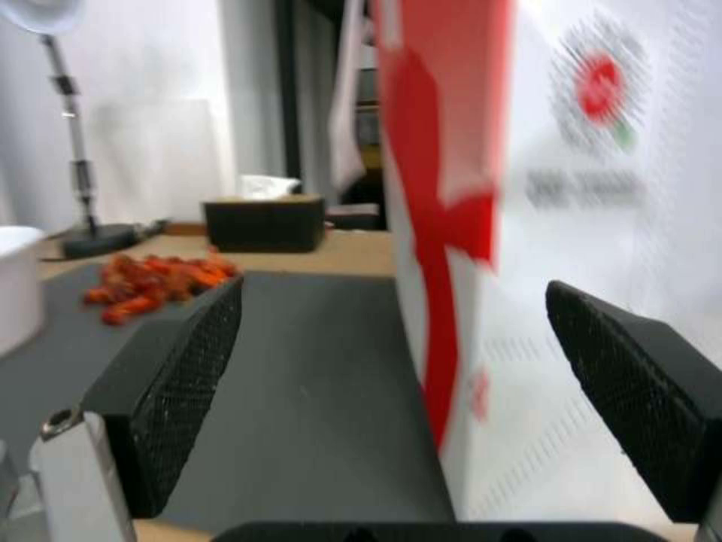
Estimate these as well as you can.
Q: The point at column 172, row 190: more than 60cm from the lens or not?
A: Yes.
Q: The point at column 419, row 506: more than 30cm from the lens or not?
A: No.
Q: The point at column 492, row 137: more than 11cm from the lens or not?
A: Yes.
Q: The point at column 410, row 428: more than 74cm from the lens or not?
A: No.
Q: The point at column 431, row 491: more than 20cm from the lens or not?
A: Yes.
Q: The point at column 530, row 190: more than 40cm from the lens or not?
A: No.
